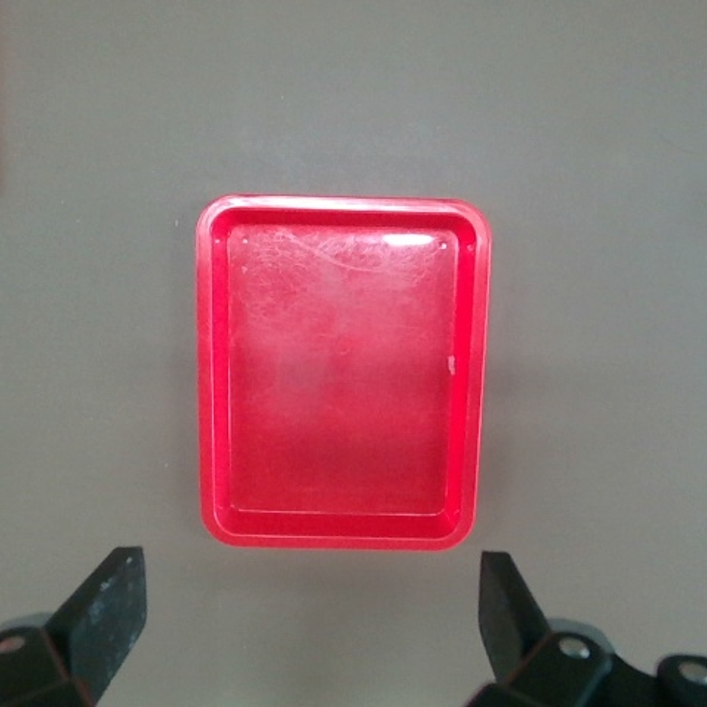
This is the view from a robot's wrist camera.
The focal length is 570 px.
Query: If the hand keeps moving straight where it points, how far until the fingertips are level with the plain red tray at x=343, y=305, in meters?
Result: around 0.40 m
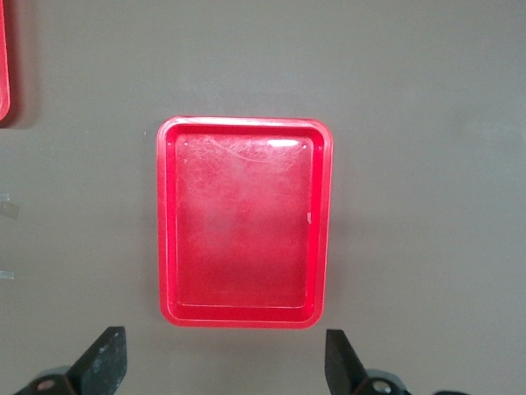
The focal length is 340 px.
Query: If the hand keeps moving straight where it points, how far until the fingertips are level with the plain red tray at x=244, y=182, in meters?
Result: around 0.40 m
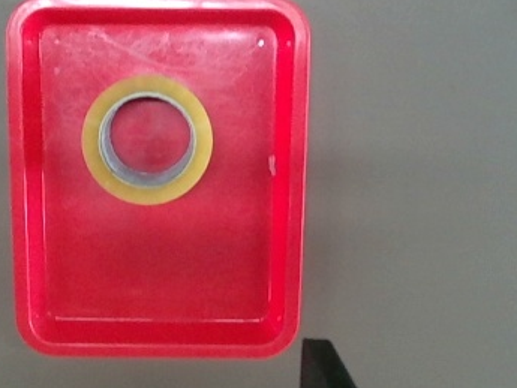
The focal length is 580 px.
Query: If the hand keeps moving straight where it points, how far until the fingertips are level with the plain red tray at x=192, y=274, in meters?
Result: around 0.39 m
